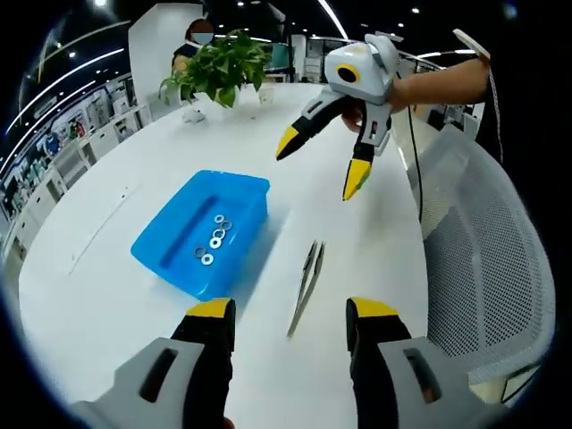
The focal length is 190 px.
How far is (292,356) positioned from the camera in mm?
145

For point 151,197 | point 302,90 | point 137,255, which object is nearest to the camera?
point 137,255

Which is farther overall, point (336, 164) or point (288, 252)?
point (336, 164)

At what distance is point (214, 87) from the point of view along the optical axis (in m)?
0.448

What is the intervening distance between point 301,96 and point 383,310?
108.6 cm

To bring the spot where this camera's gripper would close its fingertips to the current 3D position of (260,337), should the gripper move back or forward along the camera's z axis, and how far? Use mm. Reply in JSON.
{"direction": "forward", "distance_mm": 42}

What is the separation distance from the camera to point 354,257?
0.224 m

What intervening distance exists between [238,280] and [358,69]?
0.268 m

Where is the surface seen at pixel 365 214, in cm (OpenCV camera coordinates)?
(11.5, -0.1, 27.7)

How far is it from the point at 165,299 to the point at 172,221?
10.6 cm

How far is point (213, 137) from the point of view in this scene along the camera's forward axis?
49.2 cm

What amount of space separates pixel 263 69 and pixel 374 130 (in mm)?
513

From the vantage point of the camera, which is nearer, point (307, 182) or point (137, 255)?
point (137, 255)

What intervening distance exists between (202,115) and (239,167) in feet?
1.524

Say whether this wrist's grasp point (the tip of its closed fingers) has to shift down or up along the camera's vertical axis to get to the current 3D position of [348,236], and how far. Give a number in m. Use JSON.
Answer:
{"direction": "up", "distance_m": 0.029}

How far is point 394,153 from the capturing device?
1.426 ft

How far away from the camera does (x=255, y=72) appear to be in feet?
1.561

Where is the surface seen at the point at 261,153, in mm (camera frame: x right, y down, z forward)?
(-66, -138, 406)

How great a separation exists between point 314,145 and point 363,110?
24.4 cm

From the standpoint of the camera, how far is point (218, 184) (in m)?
0.272

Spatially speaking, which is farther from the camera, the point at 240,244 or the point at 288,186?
the point at 288,186

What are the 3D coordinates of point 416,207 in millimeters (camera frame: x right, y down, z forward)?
(231, -13, 290)

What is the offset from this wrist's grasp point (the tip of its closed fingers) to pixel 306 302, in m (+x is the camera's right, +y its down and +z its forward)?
(0.013, 0.035, 0.070)

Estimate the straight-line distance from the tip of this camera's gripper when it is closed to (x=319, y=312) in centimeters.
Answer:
8.0

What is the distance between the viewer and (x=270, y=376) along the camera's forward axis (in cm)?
12.8

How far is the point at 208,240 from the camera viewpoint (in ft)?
0.777

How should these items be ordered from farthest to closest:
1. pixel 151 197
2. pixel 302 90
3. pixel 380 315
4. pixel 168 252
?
pixel 302 90 > pixel 151 197 > pixel 168 252 > pixel 380 315
